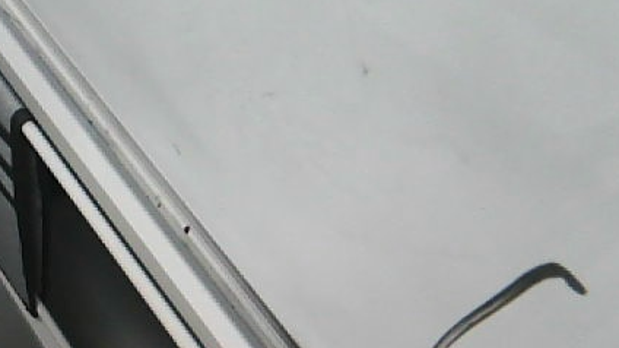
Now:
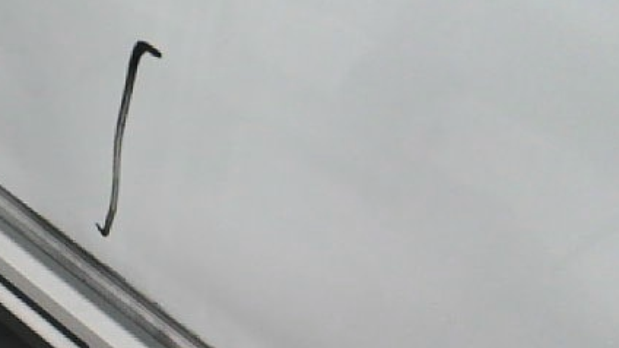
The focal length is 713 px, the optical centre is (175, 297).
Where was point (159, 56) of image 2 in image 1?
[581, 292]
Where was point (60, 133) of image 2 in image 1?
[365, 287]
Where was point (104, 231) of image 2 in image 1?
out of view
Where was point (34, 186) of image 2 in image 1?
[299, 312]
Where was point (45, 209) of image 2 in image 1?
[304, 338]
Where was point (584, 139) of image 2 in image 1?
out of view
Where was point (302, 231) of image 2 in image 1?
out of view
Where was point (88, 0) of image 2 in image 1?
[491, 188]
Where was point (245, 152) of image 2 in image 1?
out of view
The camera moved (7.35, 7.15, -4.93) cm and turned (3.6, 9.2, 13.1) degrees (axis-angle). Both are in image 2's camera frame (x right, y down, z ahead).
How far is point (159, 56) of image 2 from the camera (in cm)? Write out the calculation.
In image 1: (581, 292)
Lens distortion: small
Corrected for the turn = (581, 292) rotated by (-3.6, -9.2, -13.1) degrees = (435, 263)
Shift in x = 435 - 159 = 276 px
Pixels from centre = 435 - 175 = 260 px
Depth = (focal length × move right - pixels from centre × move ahead) / shift = (713 × 7.35 - 260 × (-4.93)) / 276 = (5240.55 - (-1281.8)) / 276 = 6522.35 / 276 = 23.6 cm
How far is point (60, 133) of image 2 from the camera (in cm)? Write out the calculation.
In image 1: (365, 287)
Lens distortion: small
Corrected for the turn = (365, 287) rotated by (-3.6, -9.2, -13.1) degrees = (245, 302)
Shift in x = 245 - 60 = 185 px
Pixels from centre = 245 - 175 = 70 px
Depth = (focal length × move right - pixels from centre × move ahead) / shift = (713 × 7.35 - 70 × (-4.93)) / 185 = (5240.55 - (-345.1)) / 185 = 5585.65 / 185 = 30.2 cm
